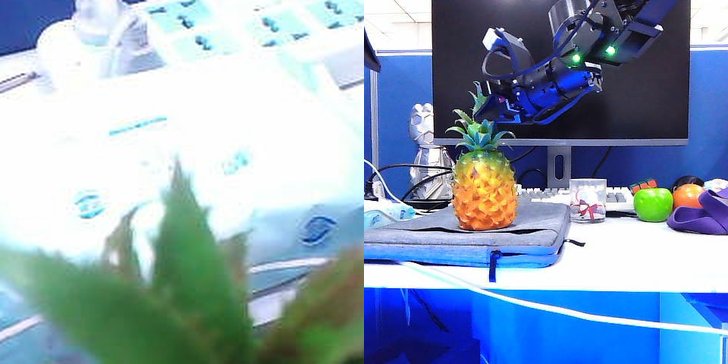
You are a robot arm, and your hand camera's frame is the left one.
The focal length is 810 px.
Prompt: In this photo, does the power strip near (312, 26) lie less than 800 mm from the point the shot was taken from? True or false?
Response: True

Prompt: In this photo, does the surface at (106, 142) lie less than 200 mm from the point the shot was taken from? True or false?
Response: False

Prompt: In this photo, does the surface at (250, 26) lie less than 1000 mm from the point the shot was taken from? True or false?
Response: True

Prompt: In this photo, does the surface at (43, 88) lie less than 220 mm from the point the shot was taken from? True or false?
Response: False

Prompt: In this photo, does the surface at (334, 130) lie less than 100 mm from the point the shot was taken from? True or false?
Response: False

